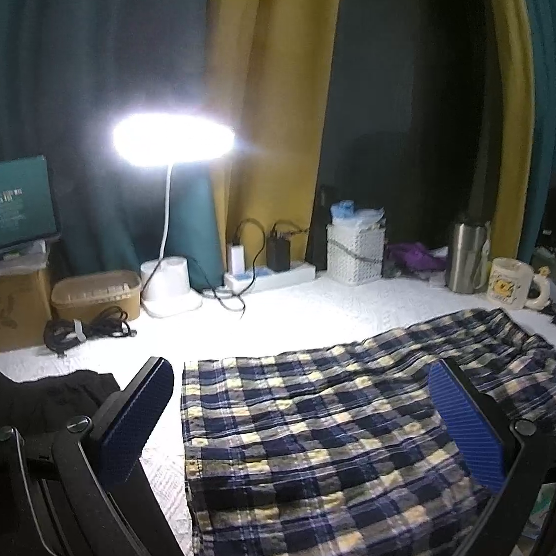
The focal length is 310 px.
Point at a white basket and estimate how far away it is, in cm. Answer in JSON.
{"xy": [347, 269], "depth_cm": 63.7}
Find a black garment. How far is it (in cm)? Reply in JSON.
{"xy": [74, 396], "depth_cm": 23.8}
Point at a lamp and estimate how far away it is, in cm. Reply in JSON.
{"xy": [145, 139], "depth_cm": 32.0}
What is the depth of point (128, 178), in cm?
43.0
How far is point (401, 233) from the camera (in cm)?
83.0
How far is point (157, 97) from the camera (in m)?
0.370
